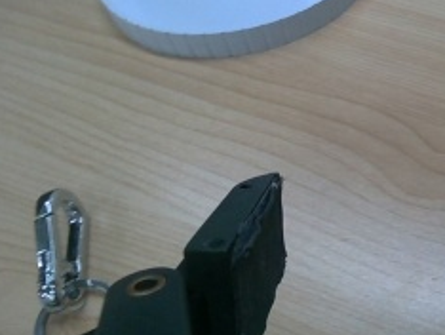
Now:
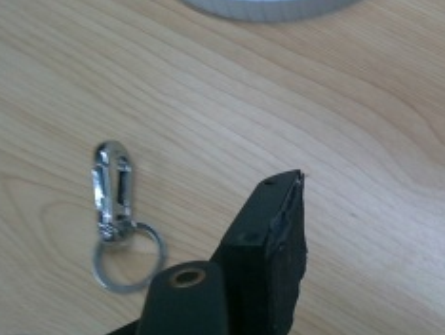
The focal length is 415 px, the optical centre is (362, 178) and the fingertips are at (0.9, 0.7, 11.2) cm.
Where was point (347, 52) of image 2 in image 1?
[318, 74]
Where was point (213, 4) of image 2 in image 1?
[173, 45]
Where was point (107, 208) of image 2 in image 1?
[50, 264]
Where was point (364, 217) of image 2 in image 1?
[357, 241]
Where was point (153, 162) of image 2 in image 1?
[110, 212]
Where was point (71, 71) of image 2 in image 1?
[20, 129]
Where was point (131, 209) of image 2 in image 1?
[83, 267]
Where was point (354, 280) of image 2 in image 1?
[353, 315]
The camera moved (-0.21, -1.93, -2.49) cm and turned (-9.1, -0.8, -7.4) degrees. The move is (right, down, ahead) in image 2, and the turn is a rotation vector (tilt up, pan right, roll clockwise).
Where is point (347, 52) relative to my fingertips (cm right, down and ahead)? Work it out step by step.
Match in image 1: (318, 74)
Lens distortion: small
Without the rotation = (318, 74) rotated by (9.1, 0.8, 7.4) degrees = (340, -4)
Disparity in y = -4 − 52 = -56 px
Pixels from centre = -4 − 178 = -182 px
Depth = (focal length × move down − pixels from centre × move ahead) ÷ disparity = (415 × (-1.93) − (-182) × (-2.49)) ÷ (-56) = (-800.95 − 453.18) ÷ (-56) = -1254.13 ÷ (-56) = 22.4 cm
Right of the camera = (x − centre x) × depth ÷ focal length = (347 − 362) × 22.4 ÷ 415 = -0.8 cm
Down from the camera = (y − centre y) × depth ÷ focal length = (52 − 178) × 22.4 ÷ 415 = -6.8 cm
Offset = (right, down, depth) − fingertips = (-0.8, -6.8, 22.4) − (0.9, 0.7, 11.2) = (-1.7, -7.5, 11.2) cm
Would the fingertips close on that exact spot? no
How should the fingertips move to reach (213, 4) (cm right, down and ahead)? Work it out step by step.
Match in image 1: (173, 45)
Lens distortion: small
Without the rotation = (173, 45) rotated by (9.1, 0.8, 7.4) degrees = (191, -56)
Disparity in y = -56 − 4 = -60 px
Pixels from centre = -56 − 178 = -234 px
Depth = (focal length × move down − pixels from centre × move ahead) ÷ disparity = (415 × (-1.93) − (-234) × (-2.49)) ÷ (-60) = (-800.95 − 582.66) ÷ (-60) = -1383.61 ÷ (-60) = 23.1 cm
Right of the camera = (x − centre x) × depth ÷ focal length = (213 − 362) × 23.1 ÷ 415 = -8.3 cm
Down from the camera = (y − centre y) × depth ÷ focal length = (4 − 178) × 23.1 ÷ 415 = -9.7 cm
Offset = (right, down, depth) − fingertips = (-8.3, -9.7, 23.1) − (0.9, 0.7, 11.2) = (-9.2, -10.4, 11.9) cm
Would the fingertips close on that exact spot? no
